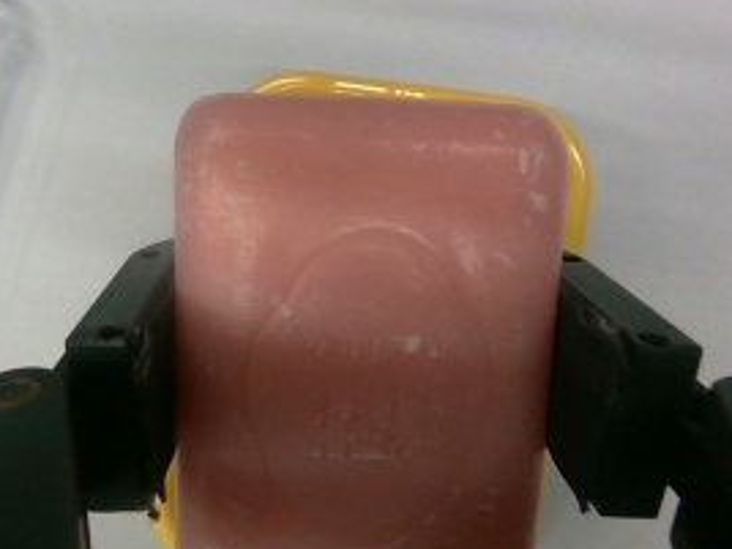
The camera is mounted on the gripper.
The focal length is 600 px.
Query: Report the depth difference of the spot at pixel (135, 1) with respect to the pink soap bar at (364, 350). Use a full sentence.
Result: In this image, the spot at pixel (135, 1) is behind the pink soap bar at (364, 350) by roughly 12.4 cm.
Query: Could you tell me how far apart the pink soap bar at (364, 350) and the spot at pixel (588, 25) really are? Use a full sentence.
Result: The distance from the pink soap bar at (364, 350) to the spot at pixel (588, 25) is 16.0 cm.
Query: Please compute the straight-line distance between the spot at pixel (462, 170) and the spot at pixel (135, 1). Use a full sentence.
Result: The distance of the spot at pixel (462, 170) from the spot at pixel (135, 1) is about 17.5 cm.
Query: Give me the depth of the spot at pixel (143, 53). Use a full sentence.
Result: In this image, the depth of the spot at pixel (143, 53) is roughly 19.2 cm.
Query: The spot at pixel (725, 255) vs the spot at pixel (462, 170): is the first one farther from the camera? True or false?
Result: True.
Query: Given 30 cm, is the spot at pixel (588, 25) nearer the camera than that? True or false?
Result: True.
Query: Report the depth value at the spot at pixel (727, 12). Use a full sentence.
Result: The depth of the spot at pixel (727, 12) is 18.6 cm.
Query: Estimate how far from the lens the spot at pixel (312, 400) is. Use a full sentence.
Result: The estimated depth of the spot at pixel (312, 400) from the camera is 7.1 cm.
